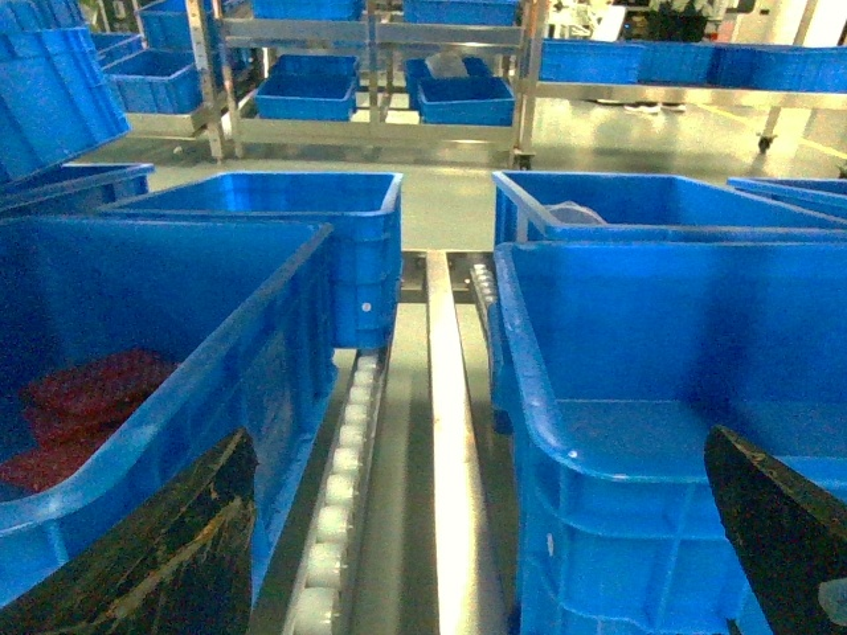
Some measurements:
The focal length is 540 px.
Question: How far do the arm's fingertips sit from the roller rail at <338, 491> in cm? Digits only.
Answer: 35.1

